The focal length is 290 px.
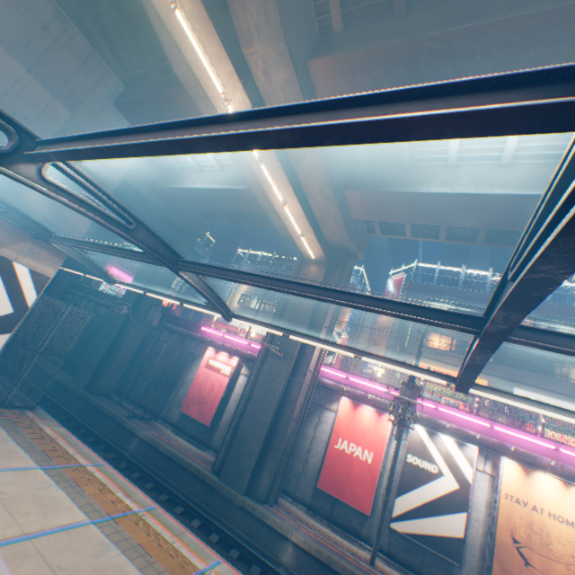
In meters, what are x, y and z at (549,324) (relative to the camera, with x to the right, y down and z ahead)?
(21.42, 3.05, 23.52)

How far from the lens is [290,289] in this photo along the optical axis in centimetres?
609

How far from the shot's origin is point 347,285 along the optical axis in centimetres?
1736

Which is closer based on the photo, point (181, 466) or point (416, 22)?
point (416, 22)

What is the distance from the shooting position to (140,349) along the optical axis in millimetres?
23156

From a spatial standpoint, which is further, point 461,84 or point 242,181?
point 242,181

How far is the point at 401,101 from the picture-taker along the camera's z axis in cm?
210

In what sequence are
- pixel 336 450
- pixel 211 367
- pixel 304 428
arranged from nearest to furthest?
pixel 336 450 < pixel 304 428 < pixel 211 367

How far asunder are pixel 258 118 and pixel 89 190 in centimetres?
465

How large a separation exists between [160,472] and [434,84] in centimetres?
1810

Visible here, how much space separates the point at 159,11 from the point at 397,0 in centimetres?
630

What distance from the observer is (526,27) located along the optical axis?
637 cm

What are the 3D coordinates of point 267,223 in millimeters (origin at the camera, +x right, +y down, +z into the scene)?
(-1527, -4853, 21719)

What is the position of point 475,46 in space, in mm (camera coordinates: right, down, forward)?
(4560, -5844, 6965)

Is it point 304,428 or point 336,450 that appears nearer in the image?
point 336,450

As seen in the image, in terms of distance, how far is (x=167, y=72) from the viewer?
41.8 ft

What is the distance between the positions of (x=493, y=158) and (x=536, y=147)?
1.25 meters

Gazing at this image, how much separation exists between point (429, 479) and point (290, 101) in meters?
15.9

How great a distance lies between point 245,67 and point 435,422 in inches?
641

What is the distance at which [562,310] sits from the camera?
2306 cm

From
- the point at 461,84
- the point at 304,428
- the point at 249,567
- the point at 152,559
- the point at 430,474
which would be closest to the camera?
the point at 461,84

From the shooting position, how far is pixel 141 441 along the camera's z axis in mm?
16203

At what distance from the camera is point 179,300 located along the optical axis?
11609 mm
